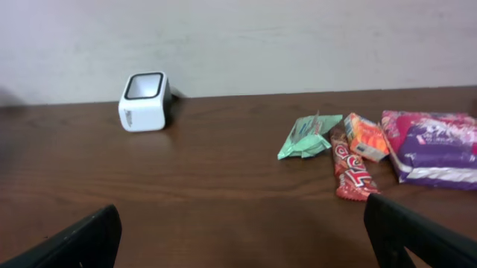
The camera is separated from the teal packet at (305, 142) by 36.6 centimeters.
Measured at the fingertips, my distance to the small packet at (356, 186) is 25.7 centimeters.
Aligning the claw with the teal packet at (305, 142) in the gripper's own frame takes 10.4 centimeters right and 9.4 centimeters down.
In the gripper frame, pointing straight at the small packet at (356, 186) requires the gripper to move down.
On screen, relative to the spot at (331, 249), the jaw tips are higher.
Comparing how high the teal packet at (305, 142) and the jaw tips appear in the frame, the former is higher.
